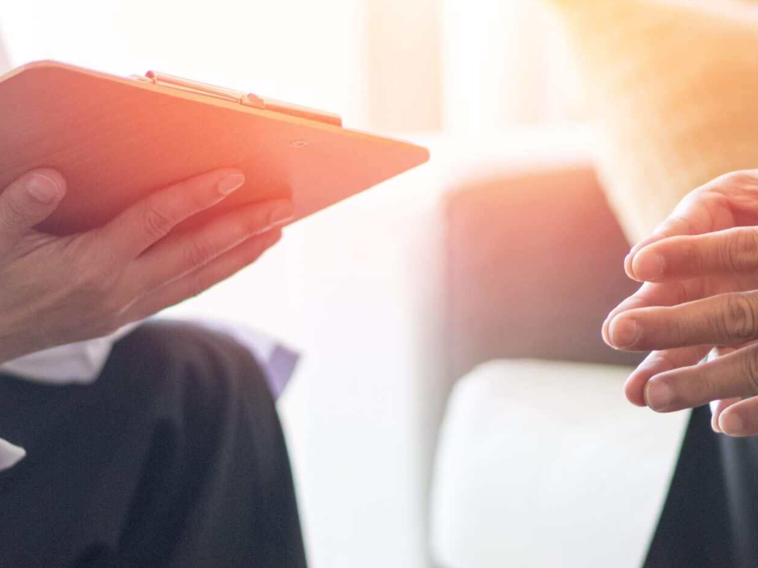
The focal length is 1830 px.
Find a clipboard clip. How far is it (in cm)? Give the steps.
Pixel: (241, 97)
Edges: (136, 77), (341, 121)
Span in pixels = sqrt((341 - 136)^2 + (121 - 77)^2) = 210 px
Real span: about 9.5 cm
Depth = focal length * real span / span in pixels = 1830 * 9.5 / 210 = 82.8 cm
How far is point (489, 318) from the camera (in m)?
1.320
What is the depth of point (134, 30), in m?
1.568
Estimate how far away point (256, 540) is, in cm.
101.5
